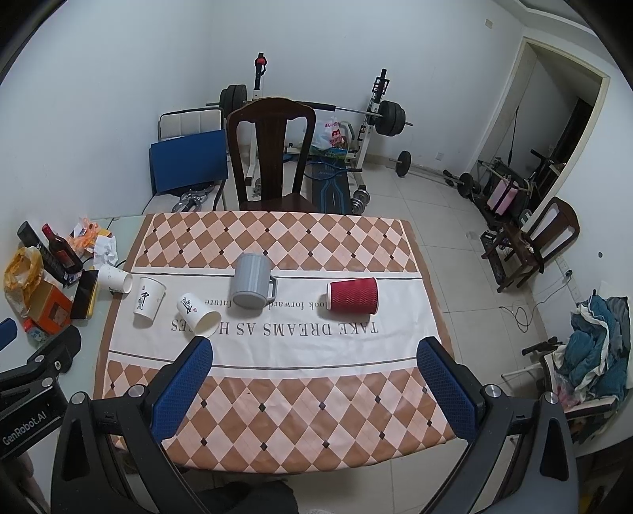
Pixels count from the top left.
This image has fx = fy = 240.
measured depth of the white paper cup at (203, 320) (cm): 48.1
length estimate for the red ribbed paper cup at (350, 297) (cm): 11.1
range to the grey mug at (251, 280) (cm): 49.6
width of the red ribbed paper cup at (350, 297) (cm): 7.4
